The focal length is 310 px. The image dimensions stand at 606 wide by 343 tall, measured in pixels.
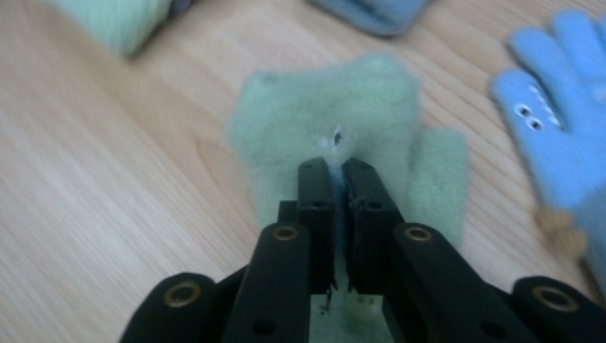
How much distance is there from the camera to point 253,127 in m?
0.10

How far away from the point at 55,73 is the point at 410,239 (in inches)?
6.45

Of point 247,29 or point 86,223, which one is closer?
point 86,223

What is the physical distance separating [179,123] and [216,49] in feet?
0.13

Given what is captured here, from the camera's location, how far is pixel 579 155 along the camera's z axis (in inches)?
4.66

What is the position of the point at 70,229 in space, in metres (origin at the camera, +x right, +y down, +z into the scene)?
(-0.088, 0.022, 0.117)

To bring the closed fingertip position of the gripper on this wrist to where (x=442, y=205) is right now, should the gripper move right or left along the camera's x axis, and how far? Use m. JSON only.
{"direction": "right", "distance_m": 0.034}

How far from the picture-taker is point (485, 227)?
0.390 ft

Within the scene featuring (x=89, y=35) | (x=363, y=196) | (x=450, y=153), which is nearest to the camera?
(x=363, y=196)

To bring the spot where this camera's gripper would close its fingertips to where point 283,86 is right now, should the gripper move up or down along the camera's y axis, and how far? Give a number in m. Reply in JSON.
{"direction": "up", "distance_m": 0.033}

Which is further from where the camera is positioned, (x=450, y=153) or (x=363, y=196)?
(x=450, y=153)

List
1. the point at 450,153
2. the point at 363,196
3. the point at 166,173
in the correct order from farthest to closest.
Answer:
the point at 166,173 > the point at 450,153 > the point at 363,196

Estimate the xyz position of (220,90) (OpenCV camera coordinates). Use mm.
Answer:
(-36, -35, 137)

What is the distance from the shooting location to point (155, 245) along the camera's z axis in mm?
115

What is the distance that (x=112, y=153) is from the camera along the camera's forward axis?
4.99 inches

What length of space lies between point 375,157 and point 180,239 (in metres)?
0.08

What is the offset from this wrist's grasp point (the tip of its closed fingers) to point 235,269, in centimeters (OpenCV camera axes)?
(-3.3, 2.9, 0.0)

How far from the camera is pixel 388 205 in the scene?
0.233ft

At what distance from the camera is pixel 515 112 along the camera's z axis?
0.419 feet

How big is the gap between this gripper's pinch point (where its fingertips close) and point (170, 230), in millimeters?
61

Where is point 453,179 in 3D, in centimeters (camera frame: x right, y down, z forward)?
(4.7, 0.3, 9.7)

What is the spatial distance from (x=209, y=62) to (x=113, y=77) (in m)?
0.04

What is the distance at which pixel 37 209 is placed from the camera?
0.12 meters

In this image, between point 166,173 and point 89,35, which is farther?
point 89,35

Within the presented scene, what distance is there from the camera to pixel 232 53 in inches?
5.65

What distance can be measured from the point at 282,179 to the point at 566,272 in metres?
0.11
